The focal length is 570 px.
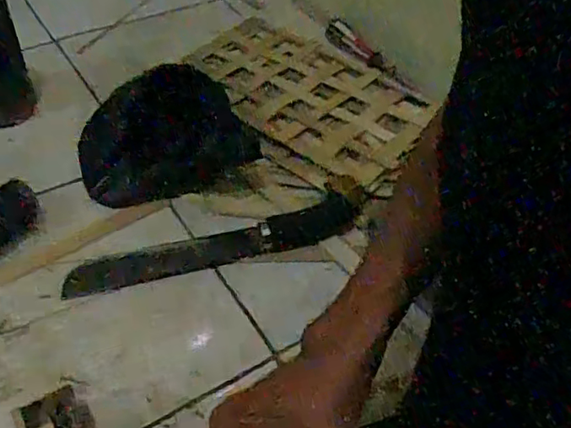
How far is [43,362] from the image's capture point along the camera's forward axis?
0.491 metres

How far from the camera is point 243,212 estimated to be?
0.639 metres

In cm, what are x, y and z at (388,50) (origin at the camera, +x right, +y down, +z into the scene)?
(14.9, -23.8, 83.4)

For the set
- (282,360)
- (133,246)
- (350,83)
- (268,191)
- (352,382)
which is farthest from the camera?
(350,83)

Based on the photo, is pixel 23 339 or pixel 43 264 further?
pixel 43 264

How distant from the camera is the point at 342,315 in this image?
1.574ft

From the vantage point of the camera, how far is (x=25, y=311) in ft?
1.708

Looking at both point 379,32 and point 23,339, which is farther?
point 379,32

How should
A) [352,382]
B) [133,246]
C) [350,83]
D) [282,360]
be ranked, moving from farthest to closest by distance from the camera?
[350,83] > [133,246] > [282,360] > [352,382]

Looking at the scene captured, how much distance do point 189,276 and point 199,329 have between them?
0.188 ft

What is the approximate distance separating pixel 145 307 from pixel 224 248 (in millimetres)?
102

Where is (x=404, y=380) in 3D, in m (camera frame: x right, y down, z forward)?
(0.092, 0.129, 0.465)

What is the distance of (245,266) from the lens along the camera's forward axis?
586 millimetres

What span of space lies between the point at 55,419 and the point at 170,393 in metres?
0.105

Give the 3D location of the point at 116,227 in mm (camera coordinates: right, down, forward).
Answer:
(-181, 15, 600)

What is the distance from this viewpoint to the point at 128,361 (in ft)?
1.657

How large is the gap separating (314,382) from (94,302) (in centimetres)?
21.8

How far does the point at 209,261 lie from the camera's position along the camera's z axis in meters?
0.583

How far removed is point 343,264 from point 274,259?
0.233ft

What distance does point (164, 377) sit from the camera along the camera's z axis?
50.3cm

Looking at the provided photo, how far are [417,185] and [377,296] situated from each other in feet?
0.325

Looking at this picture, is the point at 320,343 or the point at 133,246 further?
the point at 133,246

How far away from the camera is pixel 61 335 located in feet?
1.674
